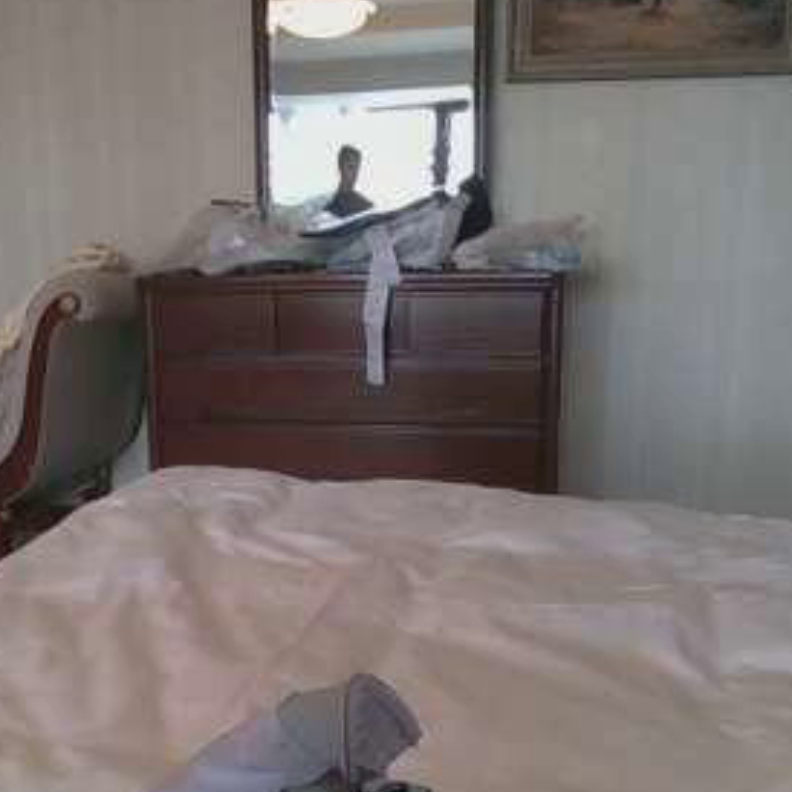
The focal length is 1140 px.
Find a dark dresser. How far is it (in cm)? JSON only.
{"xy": [255, 354], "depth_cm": 316.0}
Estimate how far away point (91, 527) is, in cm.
143.8
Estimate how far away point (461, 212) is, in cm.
305.7
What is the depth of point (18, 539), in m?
3.36
